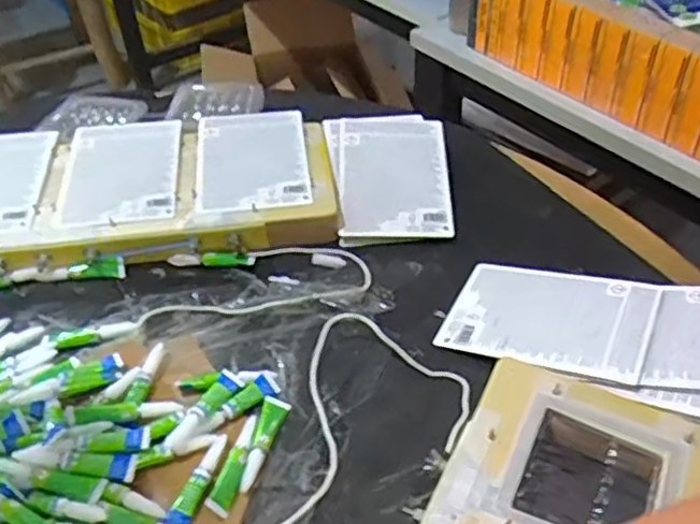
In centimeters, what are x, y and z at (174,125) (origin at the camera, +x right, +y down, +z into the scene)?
(-19.6, -15.4, 78.5)

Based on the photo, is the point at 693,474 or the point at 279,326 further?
the point at 279,326

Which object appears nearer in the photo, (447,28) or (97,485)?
(97,485)

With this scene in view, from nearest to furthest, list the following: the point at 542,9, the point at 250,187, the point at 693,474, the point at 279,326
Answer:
the point at 693,474
the point at 279,326
the point at 250,187
the point at 542,9

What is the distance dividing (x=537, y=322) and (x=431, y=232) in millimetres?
159

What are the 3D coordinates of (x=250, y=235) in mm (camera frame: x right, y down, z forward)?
(-98, -26, 685)

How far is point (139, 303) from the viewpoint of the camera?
650mm

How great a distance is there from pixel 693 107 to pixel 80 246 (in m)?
0.644

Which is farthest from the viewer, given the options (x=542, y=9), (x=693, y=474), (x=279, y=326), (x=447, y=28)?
(x=447, y=28)

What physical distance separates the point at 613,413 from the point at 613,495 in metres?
0.065

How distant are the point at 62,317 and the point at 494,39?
25.87 inches

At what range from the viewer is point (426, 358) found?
0.590 metres

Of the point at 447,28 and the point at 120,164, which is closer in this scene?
the point at 120,164

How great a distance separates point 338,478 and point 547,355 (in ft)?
0.637

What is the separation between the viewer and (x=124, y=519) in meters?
0.478

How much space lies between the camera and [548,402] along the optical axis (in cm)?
51.5

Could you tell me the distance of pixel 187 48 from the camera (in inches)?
99.51

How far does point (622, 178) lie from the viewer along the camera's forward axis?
849 millimetres

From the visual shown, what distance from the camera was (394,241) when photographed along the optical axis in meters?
0.696

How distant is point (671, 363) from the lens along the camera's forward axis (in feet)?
1.717

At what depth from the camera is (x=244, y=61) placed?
1653mm

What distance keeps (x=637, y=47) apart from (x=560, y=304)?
1.241ft

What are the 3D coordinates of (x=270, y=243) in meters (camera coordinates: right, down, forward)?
(-0.079, -0.019, 0.692)
